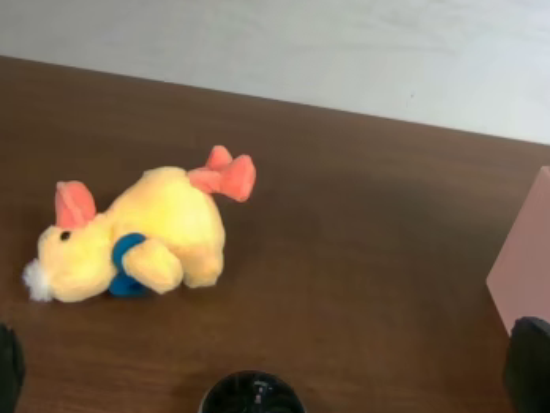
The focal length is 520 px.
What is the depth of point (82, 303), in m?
0.312
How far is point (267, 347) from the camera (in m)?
0.304
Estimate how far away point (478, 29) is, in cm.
56.1
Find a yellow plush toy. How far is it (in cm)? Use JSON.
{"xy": [127, 250], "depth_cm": 30.1}
